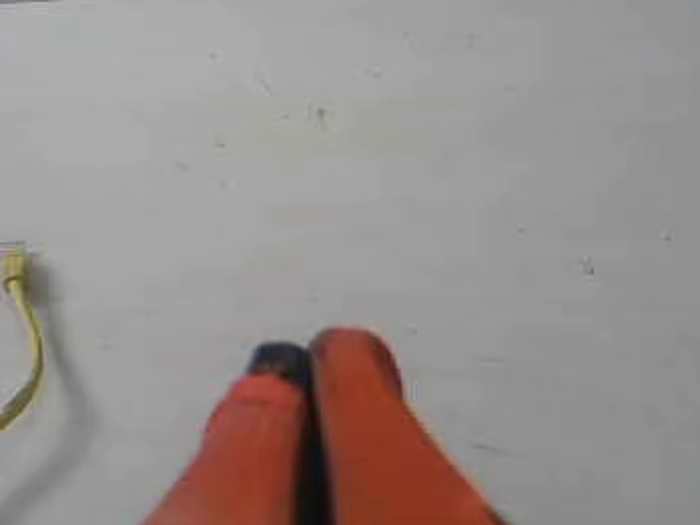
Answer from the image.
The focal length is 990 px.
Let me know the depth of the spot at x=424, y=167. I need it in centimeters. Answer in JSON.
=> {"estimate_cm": 49.3}
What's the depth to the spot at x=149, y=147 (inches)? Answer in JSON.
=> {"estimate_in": 20.4}
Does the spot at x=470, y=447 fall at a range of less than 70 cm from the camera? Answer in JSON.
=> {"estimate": true}
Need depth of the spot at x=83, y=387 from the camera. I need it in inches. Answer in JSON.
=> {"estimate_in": 14.8}
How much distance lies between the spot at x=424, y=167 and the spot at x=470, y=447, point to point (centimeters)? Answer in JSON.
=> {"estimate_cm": 17.9}
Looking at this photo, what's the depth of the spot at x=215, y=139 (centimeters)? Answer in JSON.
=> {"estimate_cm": 52.2}
